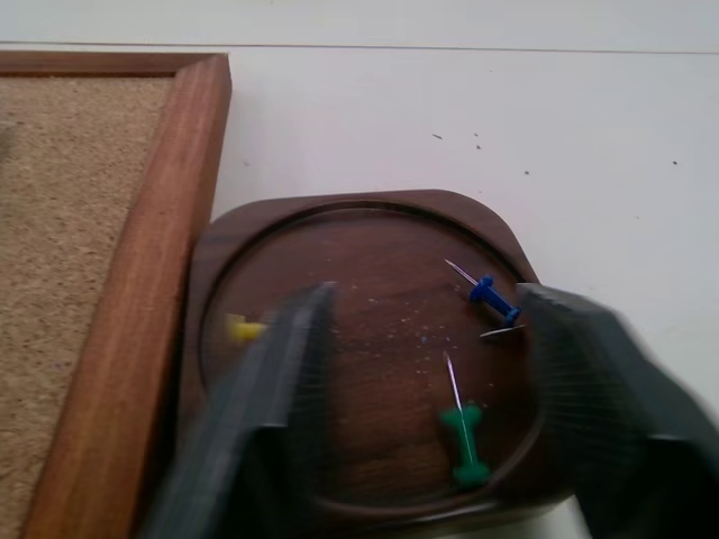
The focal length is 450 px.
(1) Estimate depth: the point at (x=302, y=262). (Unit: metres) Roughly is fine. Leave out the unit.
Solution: 0.12
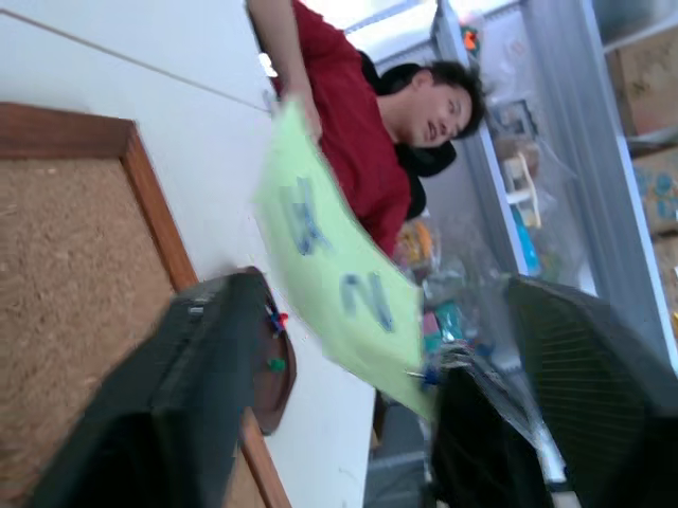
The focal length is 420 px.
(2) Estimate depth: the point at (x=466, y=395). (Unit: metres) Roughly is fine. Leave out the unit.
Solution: 0.10
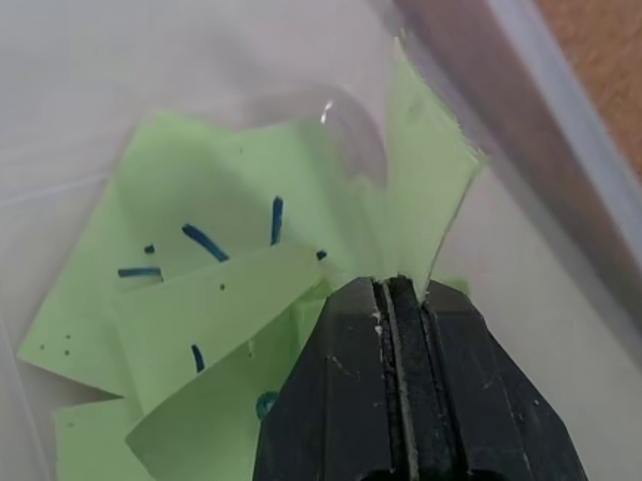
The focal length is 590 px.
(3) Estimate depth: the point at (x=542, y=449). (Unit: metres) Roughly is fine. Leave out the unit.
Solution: 0.06
